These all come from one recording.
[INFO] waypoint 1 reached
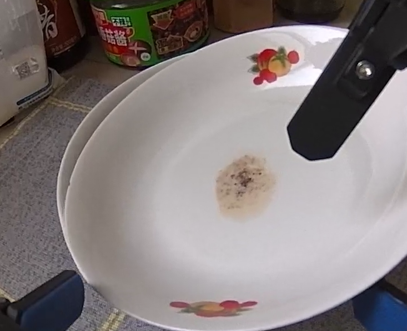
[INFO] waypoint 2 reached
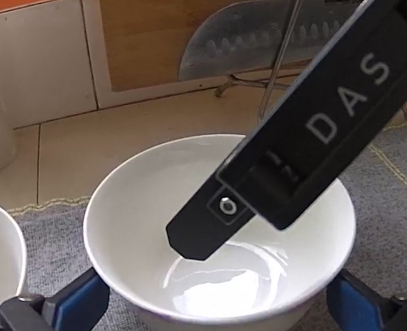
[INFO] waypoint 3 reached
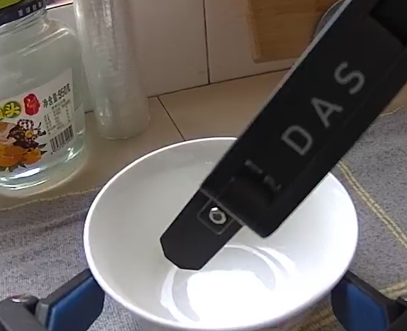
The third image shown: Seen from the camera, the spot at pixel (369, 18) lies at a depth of 6.7 centimeters.
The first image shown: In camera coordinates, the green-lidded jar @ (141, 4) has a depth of 28.4 centimeters.
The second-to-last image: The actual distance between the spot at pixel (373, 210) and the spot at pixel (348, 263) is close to 4.6 centimeters.
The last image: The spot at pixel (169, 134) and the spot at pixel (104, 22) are 10.5 centimeters apart.
